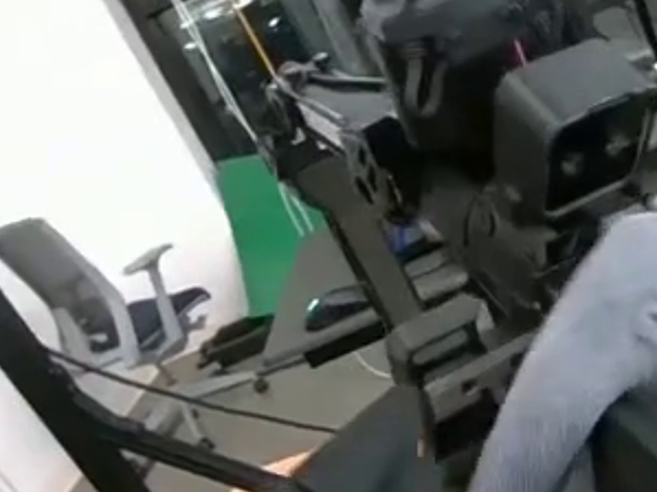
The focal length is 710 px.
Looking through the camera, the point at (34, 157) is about 3.48 m away.
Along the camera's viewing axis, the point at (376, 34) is 0.28 m out.
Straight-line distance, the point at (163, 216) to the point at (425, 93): 3.68 m.
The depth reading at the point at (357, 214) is 0.63 m.
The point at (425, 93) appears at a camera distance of 0.29 m.
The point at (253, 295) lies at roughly 3.88 m from the camera.
